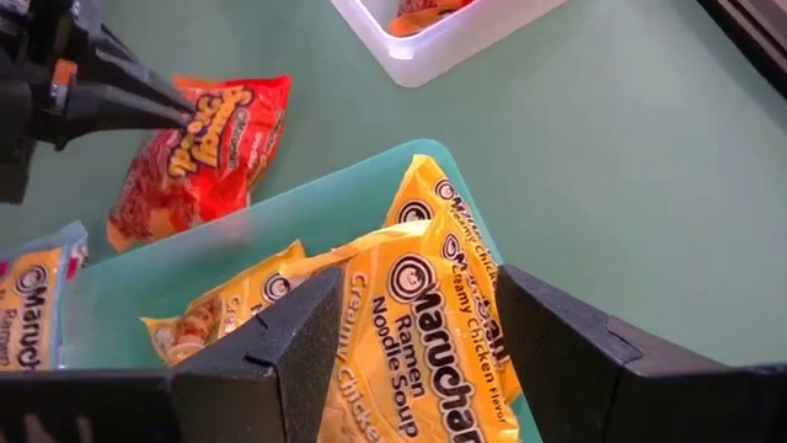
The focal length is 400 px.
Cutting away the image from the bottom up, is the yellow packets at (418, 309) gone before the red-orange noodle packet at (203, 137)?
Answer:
yes
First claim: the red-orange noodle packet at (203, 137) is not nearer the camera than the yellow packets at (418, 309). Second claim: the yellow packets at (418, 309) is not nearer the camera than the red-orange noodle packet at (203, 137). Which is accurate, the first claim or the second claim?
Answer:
the first claim
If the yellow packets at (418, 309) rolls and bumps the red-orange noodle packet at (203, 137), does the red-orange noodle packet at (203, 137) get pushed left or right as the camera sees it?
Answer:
left
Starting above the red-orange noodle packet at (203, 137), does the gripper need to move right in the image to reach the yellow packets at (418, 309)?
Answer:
yes
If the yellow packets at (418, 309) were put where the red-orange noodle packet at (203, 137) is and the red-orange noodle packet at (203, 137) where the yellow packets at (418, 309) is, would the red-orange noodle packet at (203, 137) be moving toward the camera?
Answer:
yes
